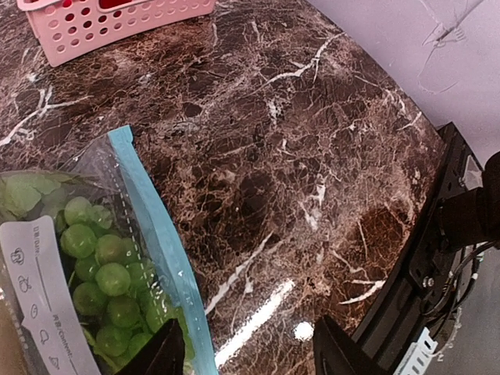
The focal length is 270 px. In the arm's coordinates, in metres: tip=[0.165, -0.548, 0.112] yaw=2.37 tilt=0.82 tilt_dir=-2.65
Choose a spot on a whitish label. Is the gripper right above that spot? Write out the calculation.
Whitish label: at (28, 244)
Going straight down, the gripper lands at: (208, 309)
Error right in the image ≈ -0.105 m
Error up in the image ≈ 0.030 m
Image right, in the arm's axes = (cos(yaw), sin(yaw)) = (cos(2.37), sin(2.37)) = (-0.717, 0.697)
Image up, in the arm's axes = (-sin(yaw), cos(yaw)) = (-0.697, -0.717)
Move = error right × image right + error up × image up = -0.105 × (-0.717, 0.697) + 0.030 × (-0.697, -0.717) = (0.054, -0.095) m
Goal = tip + move = (0.165, -0.548) + (0.054, -0.095) = (0.219, -0.643) m
Distance to move = √(0.054² + (-0.095)²) = 0.109 m
Lined up (within 0.02 m)? 0.109 ≥ 0.02, so no
